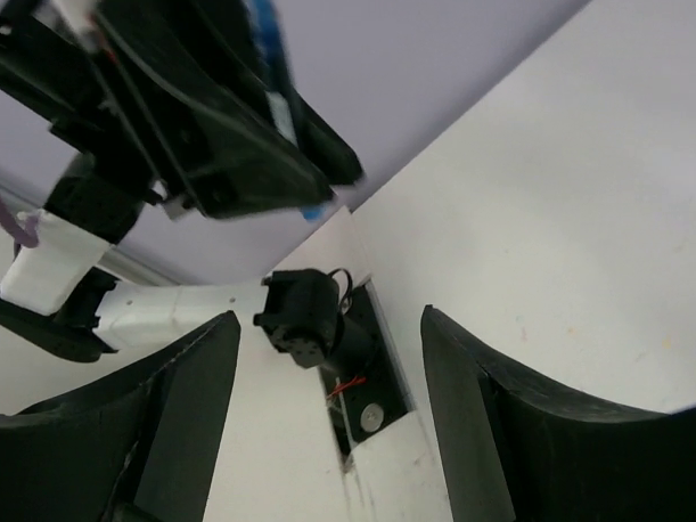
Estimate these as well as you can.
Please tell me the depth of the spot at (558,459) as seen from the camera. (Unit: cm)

5.4 cm

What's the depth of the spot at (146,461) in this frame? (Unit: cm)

8.0 cm

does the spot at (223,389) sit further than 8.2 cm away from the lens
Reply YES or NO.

YES

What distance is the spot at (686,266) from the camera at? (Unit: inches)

13.8 in

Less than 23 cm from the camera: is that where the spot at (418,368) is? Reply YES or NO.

NO

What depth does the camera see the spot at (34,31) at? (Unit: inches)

8.9 in

